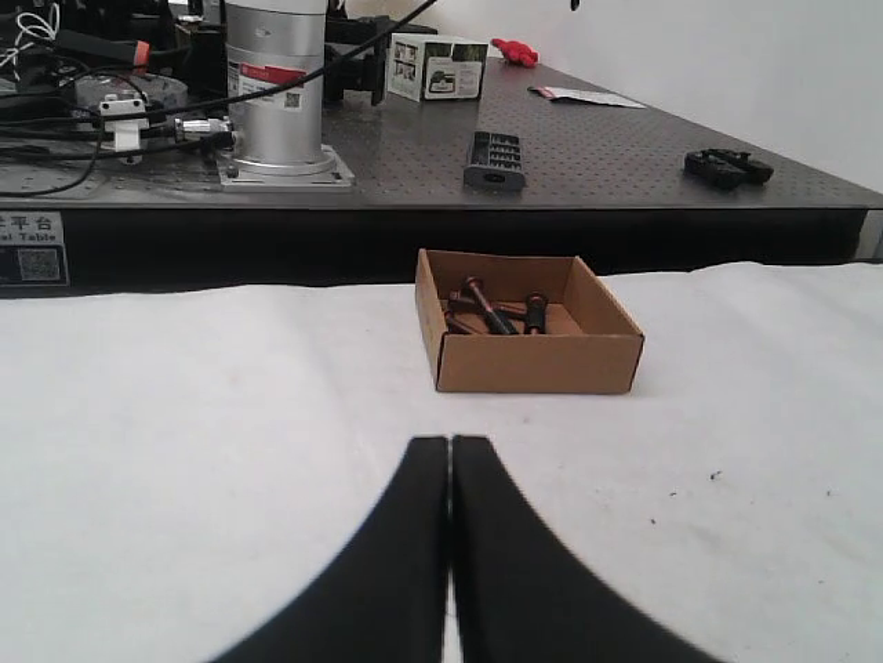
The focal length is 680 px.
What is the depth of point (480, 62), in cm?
121.7
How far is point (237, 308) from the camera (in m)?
0.559
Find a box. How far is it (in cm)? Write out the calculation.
Pixel: (531, 361)
Edge pixels: (420, 319), (642, 332)
Apparent size = √((642 - 420)² + (332 - 319)²) = 222 px
True size ≈ 16.8 cm
Depth = focal length · true size / apparent size = 680 · 16.8 / 222 = 51.5 cm
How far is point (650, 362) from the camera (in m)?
0.557
